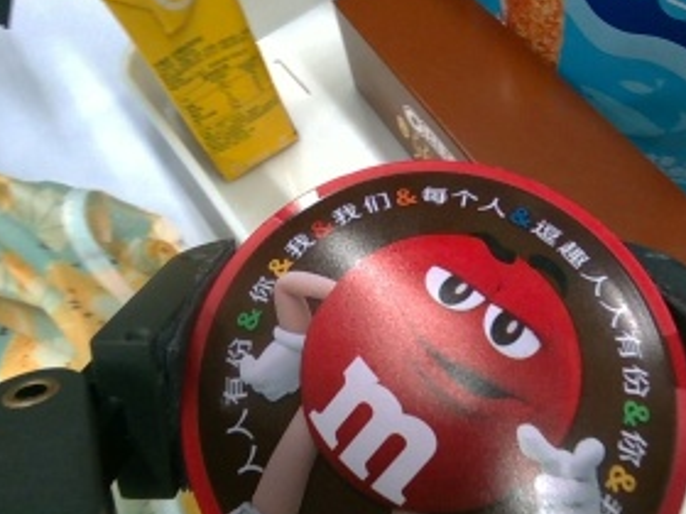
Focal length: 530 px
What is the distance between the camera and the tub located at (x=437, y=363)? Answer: around 6.9 centimeters
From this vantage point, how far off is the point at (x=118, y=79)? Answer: around 31.5 centimeters
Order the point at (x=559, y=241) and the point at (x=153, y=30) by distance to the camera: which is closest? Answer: the point at (x=559, y=241)
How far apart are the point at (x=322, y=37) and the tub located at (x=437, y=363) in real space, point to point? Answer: around 26.5 centimeters
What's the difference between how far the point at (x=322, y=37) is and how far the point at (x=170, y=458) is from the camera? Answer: around 22.2 centimeters
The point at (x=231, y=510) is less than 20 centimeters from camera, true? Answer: yes
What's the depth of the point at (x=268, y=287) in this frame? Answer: around 7.7 centimeters
